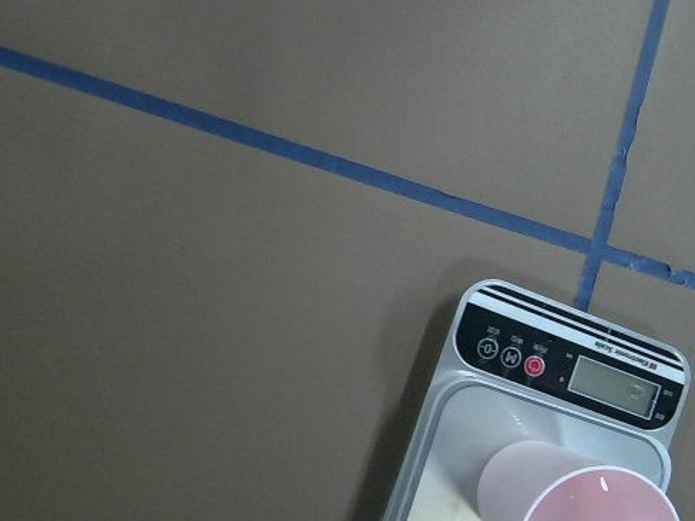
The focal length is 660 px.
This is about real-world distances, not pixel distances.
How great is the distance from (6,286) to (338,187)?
19.7cm

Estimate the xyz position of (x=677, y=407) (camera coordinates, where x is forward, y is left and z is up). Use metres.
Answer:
(0.397, -0.202, -0.090)

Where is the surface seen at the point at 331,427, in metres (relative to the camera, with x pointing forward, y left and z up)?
(0.397, 0.010, -0.100)

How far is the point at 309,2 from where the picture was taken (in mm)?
405

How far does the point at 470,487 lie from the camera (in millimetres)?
382

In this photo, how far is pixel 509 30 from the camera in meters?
0.413

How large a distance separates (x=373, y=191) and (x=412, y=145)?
38 mm

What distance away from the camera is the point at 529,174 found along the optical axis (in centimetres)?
41.2

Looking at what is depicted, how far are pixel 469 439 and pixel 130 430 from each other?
0.645 feet

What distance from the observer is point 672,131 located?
42.1 centimetres

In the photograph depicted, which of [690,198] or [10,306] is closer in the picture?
[10,306]

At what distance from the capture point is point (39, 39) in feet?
1.272

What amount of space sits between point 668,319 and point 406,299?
172 mm

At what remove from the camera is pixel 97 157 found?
0.390 m

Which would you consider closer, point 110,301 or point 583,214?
point 110,301

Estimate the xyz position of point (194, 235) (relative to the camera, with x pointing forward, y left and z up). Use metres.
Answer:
(0.394, 0.090, 0.015)

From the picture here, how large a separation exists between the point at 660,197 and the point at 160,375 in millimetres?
330

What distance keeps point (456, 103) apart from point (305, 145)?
9.8cm

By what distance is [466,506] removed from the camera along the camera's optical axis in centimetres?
38.2

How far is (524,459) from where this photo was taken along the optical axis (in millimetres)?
358
